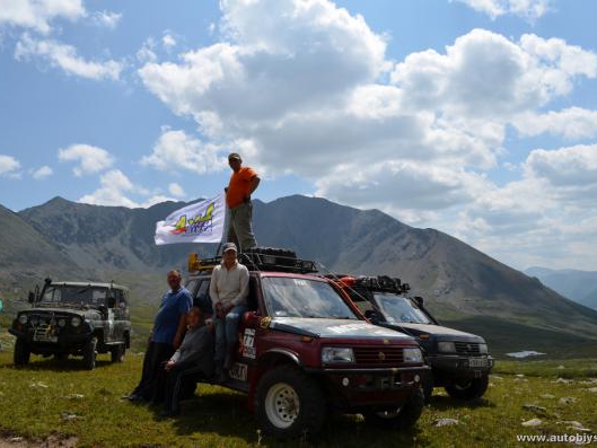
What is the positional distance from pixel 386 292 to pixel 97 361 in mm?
10484

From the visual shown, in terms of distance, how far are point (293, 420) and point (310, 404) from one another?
406mm

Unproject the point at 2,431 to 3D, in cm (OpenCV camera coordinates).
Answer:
(-418, 294, 769)

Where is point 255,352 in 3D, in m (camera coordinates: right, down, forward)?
(-0.64, 1.93, 8.22)

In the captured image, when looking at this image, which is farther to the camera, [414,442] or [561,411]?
[561,411]

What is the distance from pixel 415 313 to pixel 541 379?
9545 mm

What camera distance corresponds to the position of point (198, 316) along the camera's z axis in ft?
30.6

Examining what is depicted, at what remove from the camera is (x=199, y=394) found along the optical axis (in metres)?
11.1

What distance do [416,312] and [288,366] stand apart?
20.8ft

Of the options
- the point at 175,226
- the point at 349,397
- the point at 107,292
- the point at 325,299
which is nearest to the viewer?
the point at 349,397

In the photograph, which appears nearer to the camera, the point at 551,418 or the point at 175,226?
the point at 551,418

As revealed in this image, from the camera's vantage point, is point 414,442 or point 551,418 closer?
point 414,442

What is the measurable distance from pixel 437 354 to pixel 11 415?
7.62 metres

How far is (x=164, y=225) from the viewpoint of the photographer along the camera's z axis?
14.5m

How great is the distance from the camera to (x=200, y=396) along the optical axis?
426 inches

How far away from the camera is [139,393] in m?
10.1

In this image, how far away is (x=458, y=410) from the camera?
34.5ft

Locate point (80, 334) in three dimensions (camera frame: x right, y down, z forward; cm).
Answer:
(-591, 300, 1479)

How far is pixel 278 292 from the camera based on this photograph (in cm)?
884

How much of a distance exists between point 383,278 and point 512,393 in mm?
4279

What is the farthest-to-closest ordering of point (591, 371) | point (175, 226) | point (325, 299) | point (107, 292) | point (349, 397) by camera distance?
point (591, 371) → point (107, 292) → point (175, 226) → point (325, 299) → point (349, 397)

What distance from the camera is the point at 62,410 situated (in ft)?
29.3

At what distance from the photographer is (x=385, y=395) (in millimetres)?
7451
